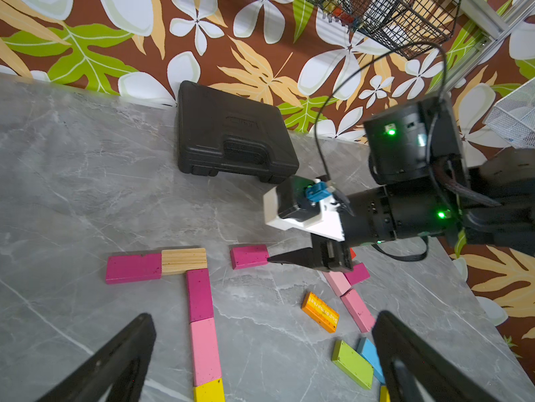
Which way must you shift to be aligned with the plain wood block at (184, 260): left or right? left
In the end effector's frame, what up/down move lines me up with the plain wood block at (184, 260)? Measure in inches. 5 in down
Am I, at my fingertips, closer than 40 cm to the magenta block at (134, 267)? yes
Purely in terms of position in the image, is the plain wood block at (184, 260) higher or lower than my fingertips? higher
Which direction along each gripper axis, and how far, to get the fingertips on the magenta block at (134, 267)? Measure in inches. 6 in left, then 4 in down, then 6 in forward
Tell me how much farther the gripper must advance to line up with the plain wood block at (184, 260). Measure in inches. 7 in
